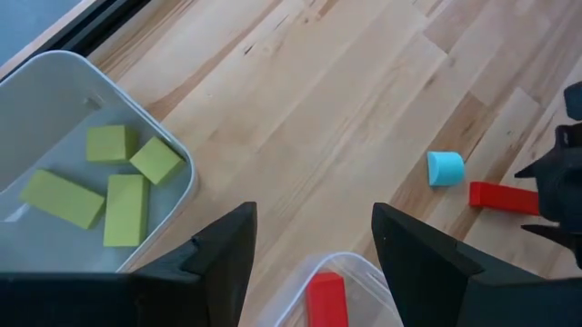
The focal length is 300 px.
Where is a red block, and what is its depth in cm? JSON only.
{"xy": [326, 287], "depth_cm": 24.9}
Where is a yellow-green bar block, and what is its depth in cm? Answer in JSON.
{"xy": [156, 160], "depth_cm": 24.2}
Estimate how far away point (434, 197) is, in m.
0.305
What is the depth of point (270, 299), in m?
0.266
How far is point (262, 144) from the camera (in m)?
0.288
